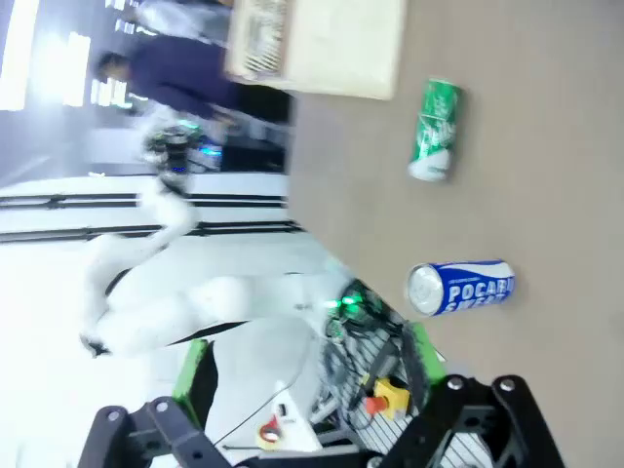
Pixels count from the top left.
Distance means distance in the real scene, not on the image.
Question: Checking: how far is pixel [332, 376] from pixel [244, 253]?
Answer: approximately 79.2 cm

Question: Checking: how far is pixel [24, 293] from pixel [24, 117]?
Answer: approximately 174.4 cm

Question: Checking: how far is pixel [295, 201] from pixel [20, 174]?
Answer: approximately 266.4 cm

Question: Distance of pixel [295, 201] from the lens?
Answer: approximately 92.9 cm

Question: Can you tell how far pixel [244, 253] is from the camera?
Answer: approximately 158.8 cm

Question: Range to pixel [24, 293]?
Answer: approximately 134.8 cm

